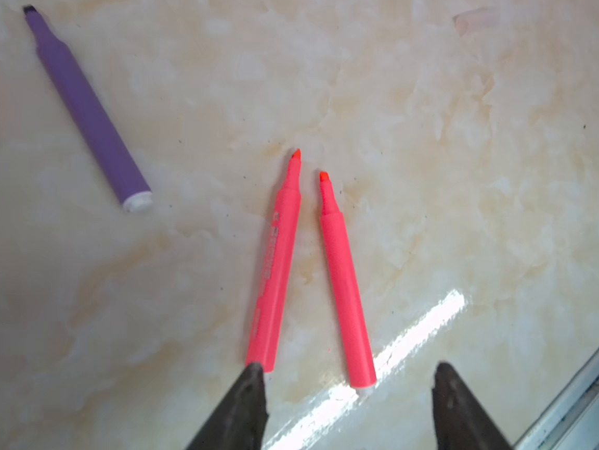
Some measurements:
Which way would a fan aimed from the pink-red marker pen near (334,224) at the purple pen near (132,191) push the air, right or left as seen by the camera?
Left.
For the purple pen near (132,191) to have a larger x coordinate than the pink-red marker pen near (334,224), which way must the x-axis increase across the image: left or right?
Left.
